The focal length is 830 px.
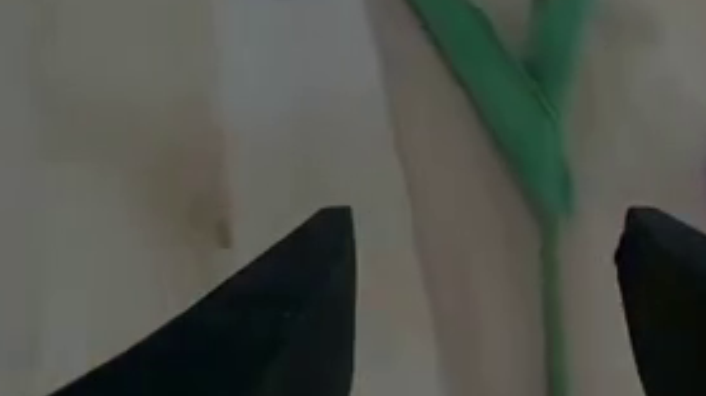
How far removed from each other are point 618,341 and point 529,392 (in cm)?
2.5

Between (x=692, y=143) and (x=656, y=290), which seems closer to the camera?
(x=656, y=290)

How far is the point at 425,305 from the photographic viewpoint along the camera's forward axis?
0.199m

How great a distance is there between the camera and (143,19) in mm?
241

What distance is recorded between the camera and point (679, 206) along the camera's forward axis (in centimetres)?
20.7

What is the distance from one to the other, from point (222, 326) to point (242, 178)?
0.145 meters

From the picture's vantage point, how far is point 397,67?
23.0 cm

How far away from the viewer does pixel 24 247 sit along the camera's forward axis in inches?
8.27

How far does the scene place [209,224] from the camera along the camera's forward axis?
0.691ft

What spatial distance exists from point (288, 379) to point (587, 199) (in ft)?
0.502

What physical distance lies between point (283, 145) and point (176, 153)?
0.028 meters

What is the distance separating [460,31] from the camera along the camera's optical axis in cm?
23.3

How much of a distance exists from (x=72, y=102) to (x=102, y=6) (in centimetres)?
3.4

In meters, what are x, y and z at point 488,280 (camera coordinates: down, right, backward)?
(0.020, 0.033, -0.201)

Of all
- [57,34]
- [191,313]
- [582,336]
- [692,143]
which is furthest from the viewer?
[57,34]

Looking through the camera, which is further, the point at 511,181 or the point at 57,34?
the point at 57,34

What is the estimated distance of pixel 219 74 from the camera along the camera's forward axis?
0.231m

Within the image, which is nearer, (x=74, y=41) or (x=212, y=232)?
(x=212, y=232)

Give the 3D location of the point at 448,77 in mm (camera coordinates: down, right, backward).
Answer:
(-34, 27, -228)

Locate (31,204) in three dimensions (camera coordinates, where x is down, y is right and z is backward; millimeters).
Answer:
(1, -80, -215)

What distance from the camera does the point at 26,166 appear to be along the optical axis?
22.0 cm

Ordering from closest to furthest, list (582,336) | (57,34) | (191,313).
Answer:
(191,313), (582,336), (57,34)
